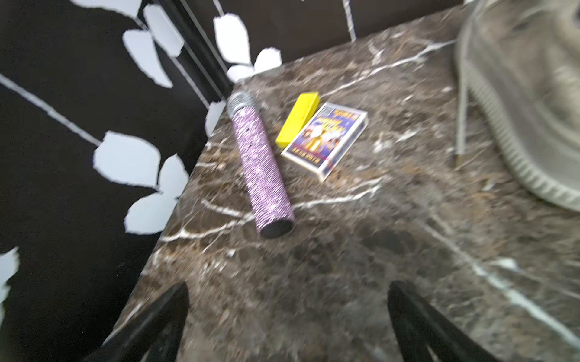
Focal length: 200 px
Confirm or deny: the purple glitter microphone is wider than 2 centimeters. Yes.
Range to the purple glitter microphone in centimetres? Tell me briefly. 19.5 centimeters or so.
Estimate how far from the lens the beige shoe is. Give it in centimetres. Tell me briefly. Depth: 15.0 centimeters.
